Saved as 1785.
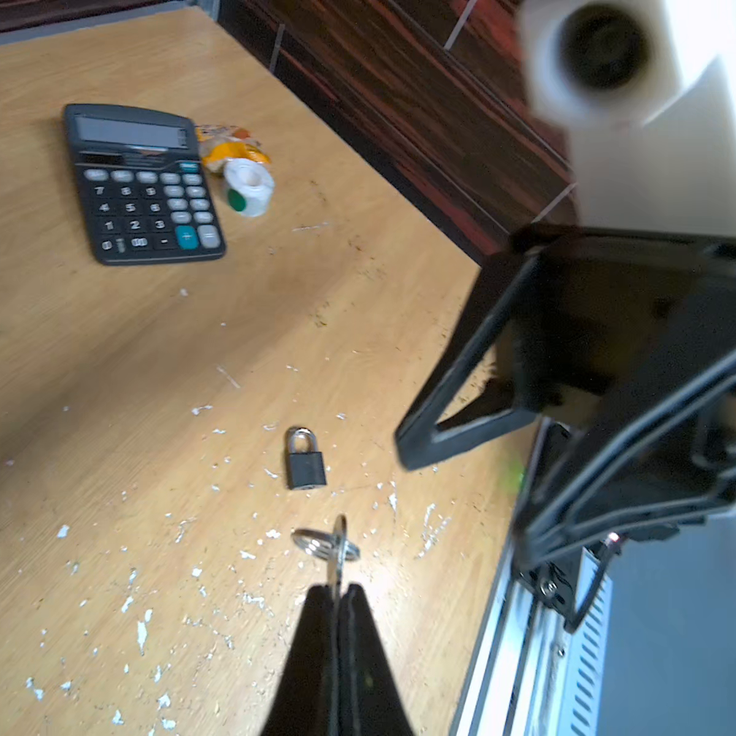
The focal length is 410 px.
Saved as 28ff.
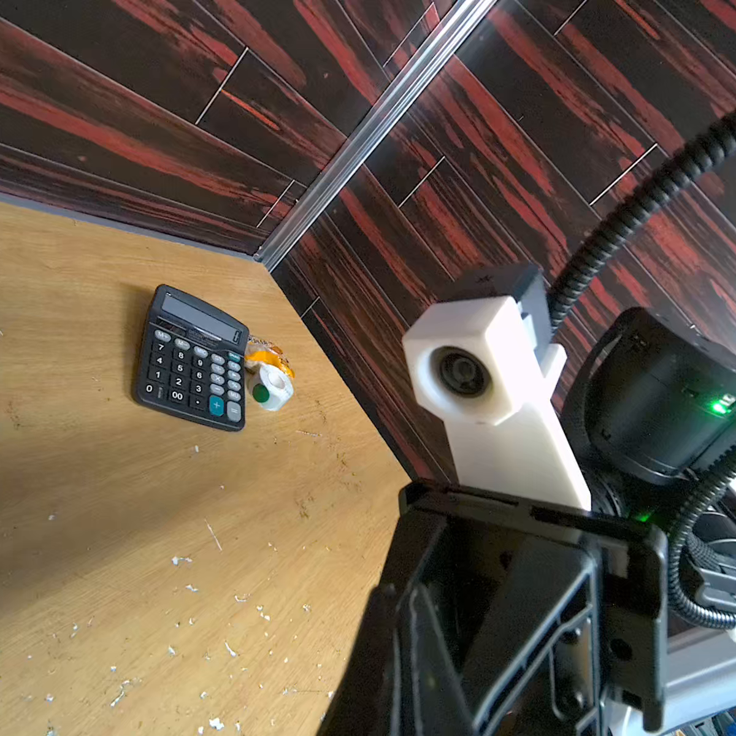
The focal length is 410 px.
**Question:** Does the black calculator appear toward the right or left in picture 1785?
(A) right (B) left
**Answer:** B

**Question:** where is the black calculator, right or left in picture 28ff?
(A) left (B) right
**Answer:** A

